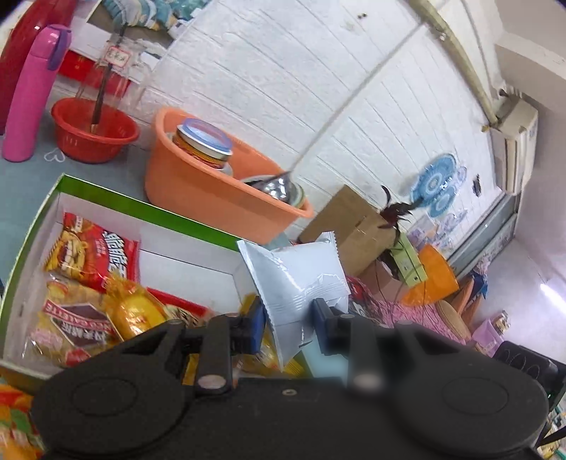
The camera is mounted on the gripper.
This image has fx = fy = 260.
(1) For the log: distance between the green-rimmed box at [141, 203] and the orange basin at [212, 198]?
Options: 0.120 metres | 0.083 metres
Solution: 0.120 metres
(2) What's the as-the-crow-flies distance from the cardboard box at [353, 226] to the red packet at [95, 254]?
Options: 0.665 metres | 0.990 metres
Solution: 0.665 metres
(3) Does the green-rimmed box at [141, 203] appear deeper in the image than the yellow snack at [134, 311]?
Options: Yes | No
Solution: Yes
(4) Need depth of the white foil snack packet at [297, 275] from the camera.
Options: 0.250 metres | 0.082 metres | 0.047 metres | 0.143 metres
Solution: 0.143 metres
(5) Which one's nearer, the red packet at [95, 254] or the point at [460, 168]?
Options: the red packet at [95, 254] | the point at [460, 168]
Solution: the red packet at [95, 254]
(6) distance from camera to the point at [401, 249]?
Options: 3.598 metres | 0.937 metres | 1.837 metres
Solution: 0.937 metres
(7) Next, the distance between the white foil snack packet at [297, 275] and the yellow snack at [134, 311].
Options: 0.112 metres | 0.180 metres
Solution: 0.112 metres
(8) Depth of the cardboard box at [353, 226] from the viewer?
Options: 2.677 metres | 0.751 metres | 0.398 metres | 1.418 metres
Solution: 0.751 metres
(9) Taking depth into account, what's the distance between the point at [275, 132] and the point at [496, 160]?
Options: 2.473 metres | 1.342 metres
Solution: 1.342 metres
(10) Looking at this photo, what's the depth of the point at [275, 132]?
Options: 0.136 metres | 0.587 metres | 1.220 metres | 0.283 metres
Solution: 0.587 metres
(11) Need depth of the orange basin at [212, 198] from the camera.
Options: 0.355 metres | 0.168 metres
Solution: 0.355 metres
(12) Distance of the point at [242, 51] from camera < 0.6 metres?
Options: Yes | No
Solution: Yes
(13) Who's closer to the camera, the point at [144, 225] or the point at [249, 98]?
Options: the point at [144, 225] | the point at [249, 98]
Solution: the point at [144, 225]
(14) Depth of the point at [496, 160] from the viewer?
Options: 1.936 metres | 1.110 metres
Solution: 1.110 metres
